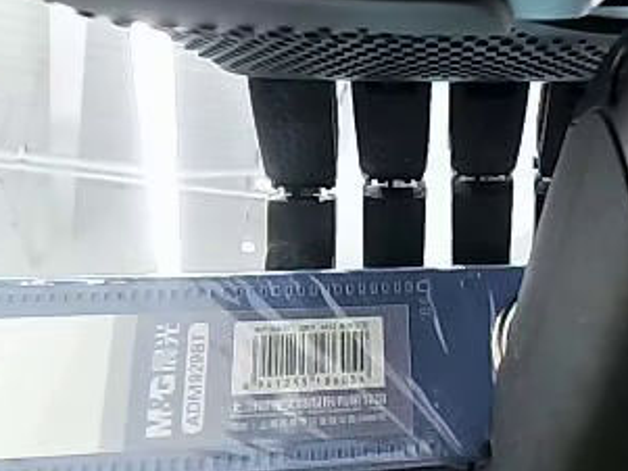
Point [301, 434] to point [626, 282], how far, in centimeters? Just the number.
5.9
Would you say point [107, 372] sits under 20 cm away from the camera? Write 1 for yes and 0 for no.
1
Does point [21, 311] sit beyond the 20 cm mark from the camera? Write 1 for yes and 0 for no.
0
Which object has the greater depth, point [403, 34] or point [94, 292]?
point [94, 292]
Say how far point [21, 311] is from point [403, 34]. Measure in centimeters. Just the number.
7.6
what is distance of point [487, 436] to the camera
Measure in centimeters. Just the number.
9.6
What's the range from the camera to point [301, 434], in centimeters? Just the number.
10.0
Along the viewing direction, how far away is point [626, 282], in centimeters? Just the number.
5.5
